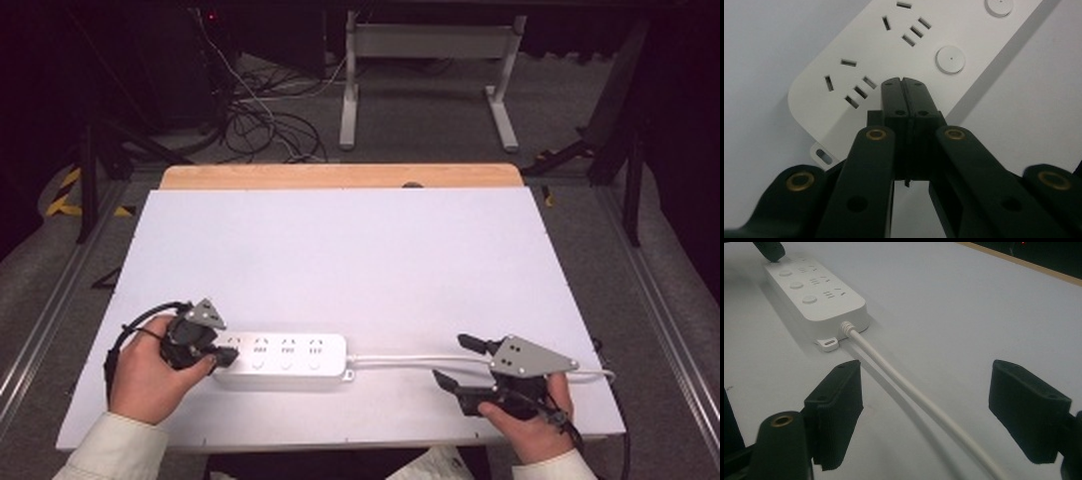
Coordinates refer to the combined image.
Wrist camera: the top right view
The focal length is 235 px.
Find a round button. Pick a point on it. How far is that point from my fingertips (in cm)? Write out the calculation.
Where the fingertips would meet: at (895, 98), depth ≈ 10.8 cm
Round button: at (951, 59), depth ≈ 11.7 cm
Ahead = object depth − fingertip depth = 11.7 − 10.8 = 0.9 cm
Right of the fingertips ≈ 2.8 cm
Down from the fingertips ≈ -2.0 cm
Straight-line distance = √(ahead² + right² + down²) = √(0.9² + 2.8² + (-2.0)²) = 3.6 cm
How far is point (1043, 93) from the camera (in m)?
0.15
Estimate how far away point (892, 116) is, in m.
0.08
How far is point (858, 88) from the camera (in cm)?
11.6
